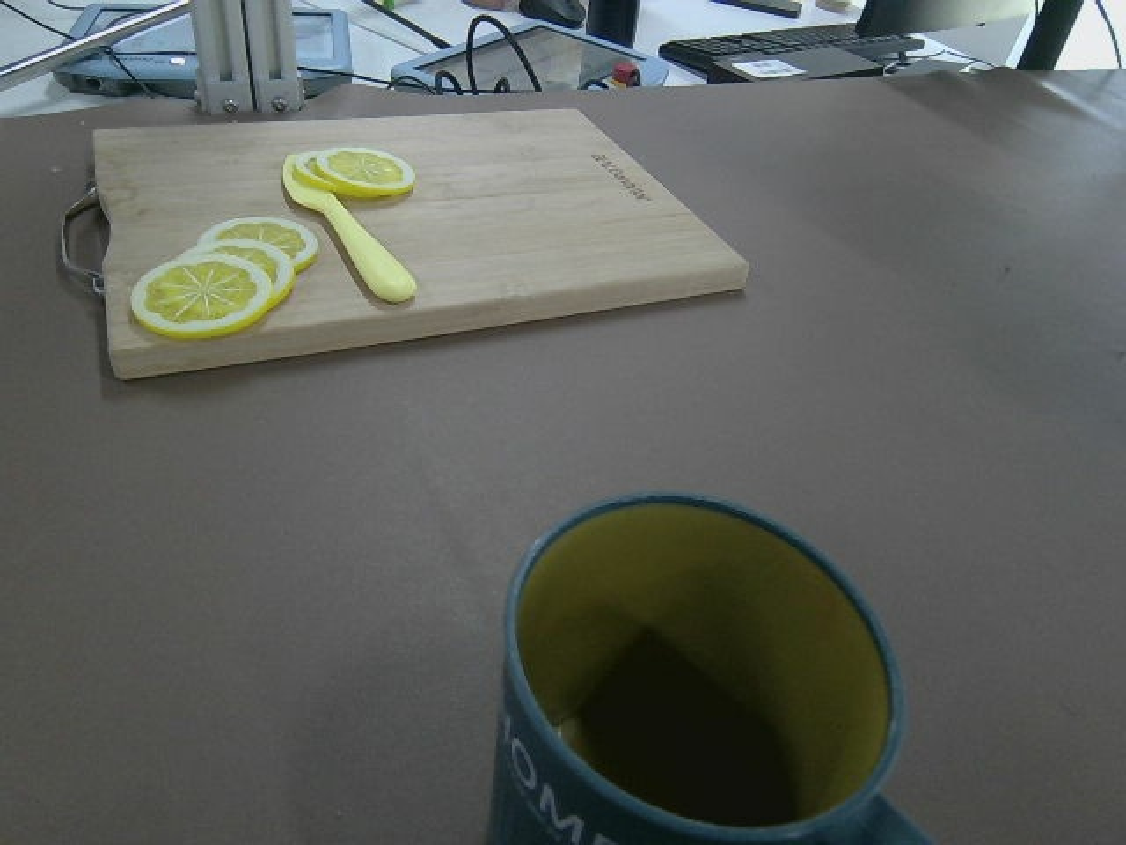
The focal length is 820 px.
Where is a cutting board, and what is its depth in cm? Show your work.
Location: (530, 220)
Opposite edges: (106, 254), (691, 213)
Apparent size = sqrt((691 - 106)**2 + (254 - 213)**2) = 586 px
Physical size ~ 32.1 cm
Depth = focal length * physical size / apparent size = 820 * 32.1 / 586 = 44.9 cm
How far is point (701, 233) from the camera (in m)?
0.487
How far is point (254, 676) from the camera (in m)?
0.255
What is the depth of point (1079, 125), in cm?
79.7
